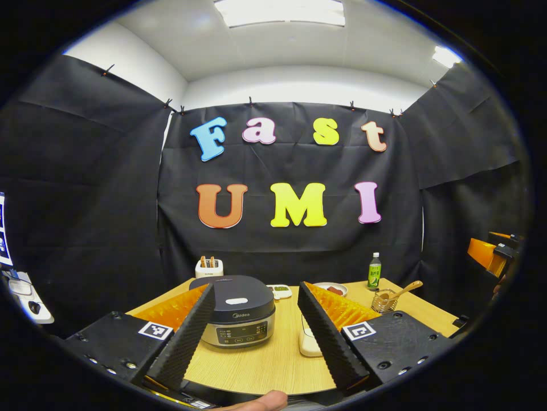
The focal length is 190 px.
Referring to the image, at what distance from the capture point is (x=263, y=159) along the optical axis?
1134 mm

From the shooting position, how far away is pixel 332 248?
1.056 meters

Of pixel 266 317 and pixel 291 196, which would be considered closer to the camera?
pixel 266 317

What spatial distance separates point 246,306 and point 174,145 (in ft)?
4.028

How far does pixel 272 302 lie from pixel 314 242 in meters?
0.742

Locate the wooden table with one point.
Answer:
(270, 366)

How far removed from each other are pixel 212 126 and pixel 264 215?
31.27 inches

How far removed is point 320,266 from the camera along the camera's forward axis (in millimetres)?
1048

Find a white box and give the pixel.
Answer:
(208, 267)

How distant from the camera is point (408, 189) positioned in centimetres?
102.3

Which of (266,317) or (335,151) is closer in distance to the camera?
(266,317)

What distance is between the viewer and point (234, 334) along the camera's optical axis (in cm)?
30.9

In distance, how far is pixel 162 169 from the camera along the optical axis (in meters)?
1.033

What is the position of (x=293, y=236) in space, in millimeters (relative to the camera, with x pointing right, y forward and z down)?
(124, 1080, 213)

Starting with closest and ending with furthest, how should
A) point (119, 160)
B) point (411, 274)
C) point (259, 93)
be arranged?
point (119, 160), point (411, 274), point (259, 93)

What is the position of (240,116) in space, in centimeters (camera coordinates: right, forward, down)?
(-22.7, 115.0, -72.6)

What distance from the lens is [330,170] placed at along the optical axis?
44.68 inches

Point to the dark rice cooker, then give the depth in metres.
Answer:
(239,310), 0.313 metres

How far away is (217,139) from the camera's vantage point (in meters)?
1.122

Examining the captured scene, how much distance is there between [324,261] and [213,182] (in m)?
0.893
